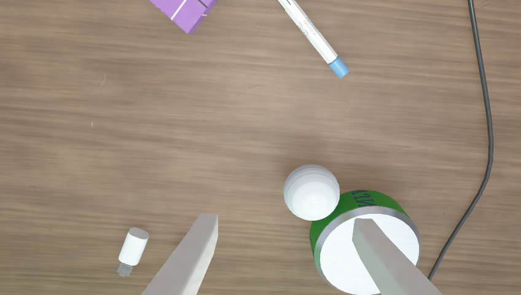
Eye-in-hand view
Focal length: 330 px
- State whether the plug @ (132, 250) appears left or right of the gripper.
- left
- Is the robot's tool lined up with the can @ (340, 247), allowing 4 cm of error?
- no
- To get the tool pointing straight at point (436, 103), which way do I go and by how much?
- right 12.0 cm, up 4.7 cm
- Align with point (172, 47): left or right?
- left
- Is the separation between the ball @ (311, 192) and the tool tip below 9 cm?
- yes
